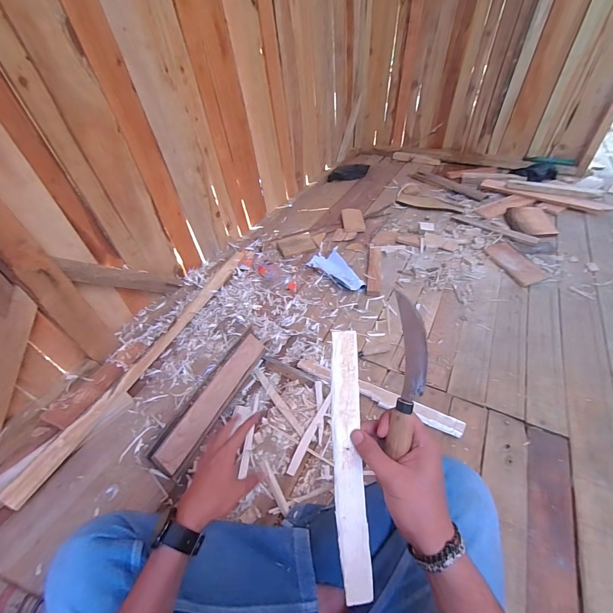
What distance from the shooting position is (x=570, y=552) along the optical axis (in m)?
0.584

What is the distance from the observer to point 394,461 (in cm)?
30.0

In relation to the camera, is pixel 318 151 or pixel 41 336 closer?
pixel 41 336

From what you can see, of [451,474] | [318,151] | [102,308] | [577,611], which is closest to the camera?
[451,474]

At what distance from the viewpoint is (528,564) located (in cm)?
57.5

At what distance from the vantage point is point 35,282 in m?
0.708

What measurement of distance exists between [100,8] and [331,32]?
125.0 cm

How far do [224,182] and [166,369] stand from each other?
29.48 inches

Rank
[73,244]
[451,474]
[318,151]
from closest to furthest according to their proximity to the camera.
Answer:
[451,474], [73,244], [318,151]

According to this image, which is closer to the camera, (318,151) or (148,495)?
(148,495)

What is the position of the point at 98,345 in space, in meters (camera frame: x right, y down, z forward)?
(-0.605, 0.114, 0.903)

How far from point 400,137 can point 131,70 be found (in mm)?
1778

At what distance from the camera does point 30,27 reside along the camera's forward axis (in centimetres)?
62.9

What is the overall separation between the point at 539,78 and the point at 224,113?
1.671m

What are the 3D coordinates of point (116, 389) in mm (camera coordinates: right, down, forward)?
(-497, 215, 809)

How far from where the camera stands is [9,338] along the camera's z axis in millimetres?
709

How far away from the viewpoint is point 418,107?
6.464 ft

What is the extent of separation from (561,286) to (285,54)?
4.722 feet

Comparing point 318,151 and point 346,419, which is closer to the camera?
point 346,419

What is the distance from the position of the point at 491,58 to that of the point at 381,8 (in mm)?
677

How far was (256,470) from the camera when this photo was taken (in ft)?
2.312

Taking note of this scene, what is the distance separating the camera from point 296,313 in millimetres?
1061

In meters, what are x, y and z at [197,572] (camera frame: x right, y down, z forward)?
(-0.159, 0.388, 0.452)
